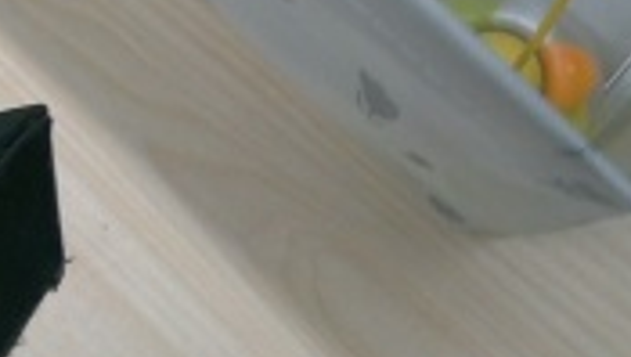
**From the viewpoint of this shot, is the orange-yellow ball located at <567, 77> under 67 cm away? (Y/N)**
Y

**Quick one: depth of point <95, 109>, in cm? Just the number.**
35.4

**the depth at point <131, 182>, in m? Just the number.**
0.350

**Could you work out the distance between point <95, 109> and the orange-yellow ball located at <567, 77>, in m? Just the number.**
0.207

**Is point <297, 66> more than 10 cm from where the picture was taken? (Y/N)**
Y

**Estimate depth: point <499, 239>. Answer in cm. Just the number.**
34.0

